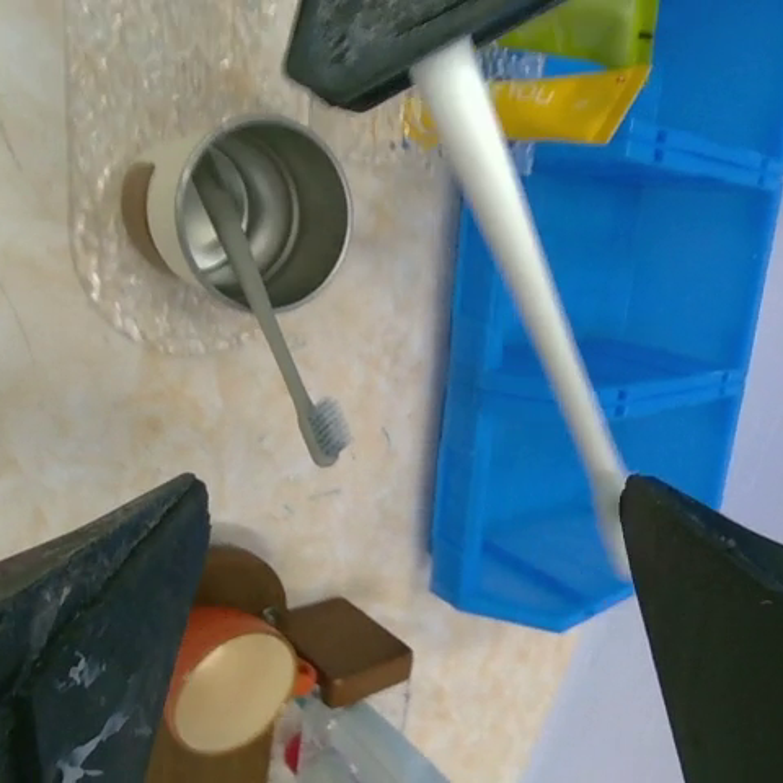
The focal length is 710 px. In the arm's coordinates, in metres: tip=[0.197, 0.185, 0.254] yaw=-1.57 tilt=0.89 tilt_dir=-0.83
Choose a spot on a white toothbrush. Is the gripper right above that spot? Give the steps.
White toothbrush: pixel (449, 80)
Going straight down, the gripper lands at: (63, 316)
Offset right in the picture ~ 0.007 m
Offset up in the picture ~ 0.081 m
Picture right, in the arm's axes = (cos(yaw), sin(yaw)) = (cos(-1.57), sin(-1.57)) = (0.001, -1.000)
Picture up, in the arm's axes = (-sin(yaw), cos(yaw)) = (1.000, 0.001)
Move = offset right * picture right + offset up * picture up = 0.007 * (0.001, -1.000) + 0.081 * (1.000, 0.001) = (0.081, -0.007) m
Target = tip + move = (0.197, 0.185) + (0.081, -0.007) = (0.278, 0.178) m
Distance to move = sqrt(0.081**2 + (-0.007)**2) = 0.081 m
Lined up (within 0.02 m)? 0.081 >= 0.02, so no
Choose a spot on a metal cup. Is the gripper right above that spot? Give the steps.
Metal cup: pixel (281, 175)
Going straight down, the gripper lands at: (63, 316)
Offset right in the picture ~ 0.089 m
Offset up in the picture ~ 0.062 m
Picture right, in the arm's axes = (cos(yaw), sin(yaw)) = (cos(-1.57), sin(-1.57)) = (0.001, -1.000)
Picture up, in the arm's axes = (-sin(yaw), cos(yaw)) = (1.000, 0.001)
Move = offset right * picture right + offset up * picture up = 0.089 * (0.001, -1.000) + 0.062 * (1.000, 0.001) = (0.062, -0.089) m
Target = tip + move = (0.197, 0.185) + (0.062, -0.089) = (0.259, 0.096) m
Distance to move = sqrt(0.062**2 + (-0.089)**2) = 0.108 m
Lined up (within 0.02 m)? 0.108 >= 0.02, so no
